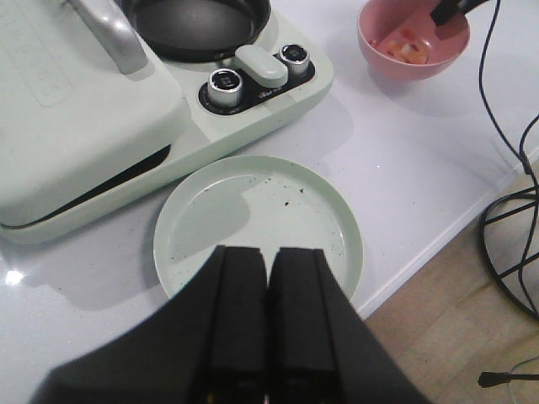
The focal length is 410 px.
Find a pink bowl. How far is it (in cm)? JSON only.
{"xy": [382, 17], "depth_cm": 53.5}
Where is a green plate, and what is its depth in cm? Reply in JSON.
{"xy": [268, 204], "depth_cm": 40.7}
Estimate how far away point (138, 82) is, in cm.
32.1
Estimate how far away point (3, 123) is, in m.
0.300
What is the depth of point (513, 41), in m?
0.626
